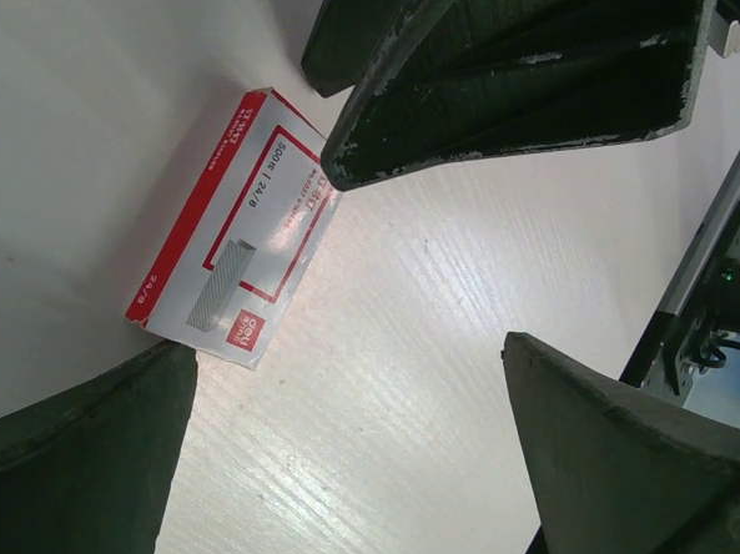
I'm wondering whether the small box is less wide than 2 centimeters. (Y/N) N
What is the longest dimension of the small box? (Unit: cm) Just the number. 7
